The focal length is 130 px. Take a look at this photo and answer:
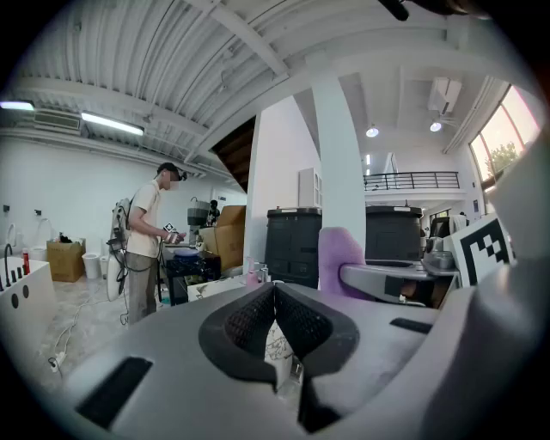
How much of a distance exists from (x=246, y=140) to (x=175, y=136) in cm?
153.8

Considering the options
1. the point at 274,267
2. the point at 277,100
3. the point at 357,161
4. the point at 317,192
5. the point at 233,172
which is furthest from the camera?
the point at 233,172

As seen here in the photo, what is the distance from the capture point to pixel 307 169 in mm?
2095

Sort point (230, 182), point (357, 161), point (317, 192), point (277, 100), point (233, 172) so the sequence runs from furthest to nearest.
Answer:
1. point (230, 182)
2. point (233, 172)
3. point (317, 192)
4. point (277, 100)
5. point (357, 161)

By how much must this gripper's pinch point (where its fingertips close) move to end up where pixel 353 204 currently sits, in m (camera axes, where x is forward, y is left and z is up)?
(0.439, -0.366, 0.125)

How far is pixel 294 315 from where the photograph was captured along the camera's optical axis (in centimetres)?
8.1

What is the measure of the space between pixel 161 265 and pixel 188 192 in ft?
9.64

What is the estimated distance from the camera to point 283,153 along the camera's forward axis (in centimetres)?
176.6

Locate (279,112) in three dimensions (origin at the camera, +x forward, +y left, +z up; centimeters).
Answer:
(175.0, -10.3, 173.4)

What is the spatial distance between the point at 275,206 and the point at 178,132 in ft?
8.14

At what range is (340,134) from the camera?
0.60 meters

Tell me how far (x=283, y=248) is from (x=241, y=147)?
85.84 inches

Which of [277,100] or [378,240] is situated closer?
[378,240]

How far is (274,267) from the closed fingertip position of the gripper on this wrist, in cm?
102.9

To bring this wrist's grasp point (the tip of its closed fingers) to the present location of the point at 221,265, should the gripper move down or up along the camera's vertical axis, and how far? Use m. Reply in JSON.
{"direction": "down", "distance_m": 0.416}

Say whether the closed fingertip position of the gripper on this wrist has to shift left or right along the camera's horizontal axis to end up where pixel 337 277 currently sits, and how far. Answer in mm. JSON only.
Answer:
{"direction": "right", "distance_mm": 78}

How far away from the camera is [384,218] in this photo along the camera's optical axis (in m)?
0.68

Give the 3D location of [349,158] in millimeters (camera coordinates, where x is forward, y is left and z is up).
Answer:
(573, -387, 310)

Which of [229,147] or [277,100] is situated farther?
[229,147]

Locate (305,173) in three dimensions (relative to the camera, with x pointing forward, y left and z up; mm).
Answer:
(2108, -546, 787)

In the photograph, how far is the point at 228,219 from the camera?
4.144 feet

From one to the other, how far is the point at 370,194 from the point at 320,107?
535.0 cm

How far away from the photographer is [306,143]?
2.57 m

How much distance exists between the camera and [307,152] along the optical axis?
8.395ft

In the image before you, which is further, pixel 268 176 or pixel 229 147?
pixel 229 147

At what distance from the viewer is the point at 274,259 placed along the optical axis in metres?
1.08

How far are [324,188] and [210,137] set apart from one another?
89.29 inches
